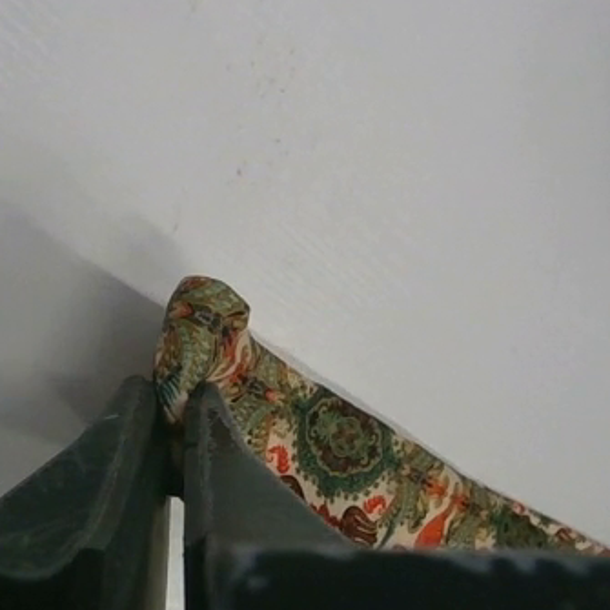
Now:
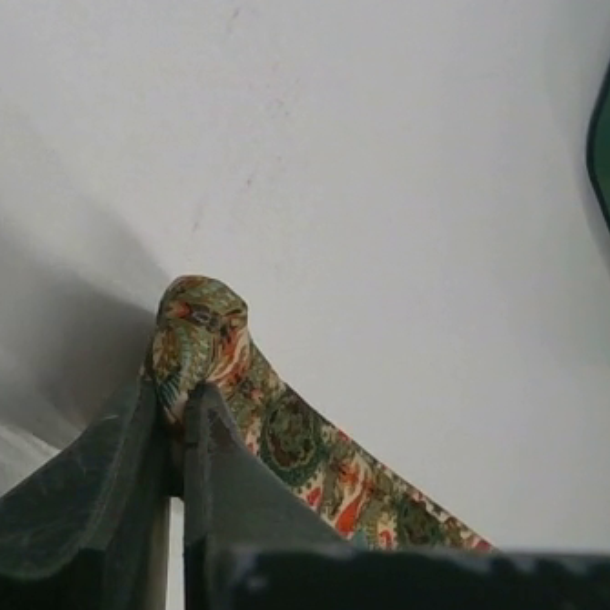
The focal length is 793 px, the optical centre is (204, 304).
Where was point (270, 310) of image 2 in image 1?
[287, 309]
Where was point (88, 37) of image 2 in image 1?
[21, 42]
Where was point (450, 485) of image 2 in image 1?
[548, 476]
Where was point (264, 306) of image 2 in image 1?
[279, 306]
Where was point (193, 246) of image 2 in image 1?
[180, 251]
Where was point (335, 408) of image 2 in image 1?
[384, 406]
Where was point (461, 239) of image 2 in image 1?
[540, 203]
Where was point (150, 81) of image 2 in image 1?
[104, 79]
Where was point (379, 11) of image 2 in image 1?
out of view
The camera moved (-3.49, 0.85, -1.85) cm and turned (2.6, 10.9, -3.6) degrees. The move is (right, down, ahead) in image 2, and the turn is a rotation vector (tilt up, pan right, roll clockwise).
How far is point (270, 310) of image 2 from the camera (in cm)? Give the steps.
In image 1: (287, 309)
Lens distortion: small
Corrected for the turn = (287, 309) rotated by (-2.6, -10.9, 3.6) degrees = (134, 346)
Parallax in x = 134 - 270 = -136 px
Pixels from centre = 134 - 204 = -70 px
Depth = (focal length · move right - pixels from centre · move ahead) / parallax = (793 · (-3.49) - (-70) · (-1.85)) / (-136) = (-2767.57 - 129.5) / (-136) = -2897.07 / (-136) = 21.3 cm
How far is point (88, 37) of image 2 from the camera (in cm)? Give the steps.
In image 1: (21, 42)
Lens distortion: small
Corrected for the turn = (21, 42) rotated by (-2.6, -10.9, 3.6) degrees = (-126, 50)
Parallax in x = -126 - 88 = -214 px
Pixels from centre = -126 - 204 = -330 px
Depth = (focal length · move right - pixels from centre · move ahead) / parallax = (793 · (-3.49) - (-330) · (-1.85)) / (-214) = (-2767.57 - 610.5) / (-214) = -3378.07 / (-214) = 15.8 cm
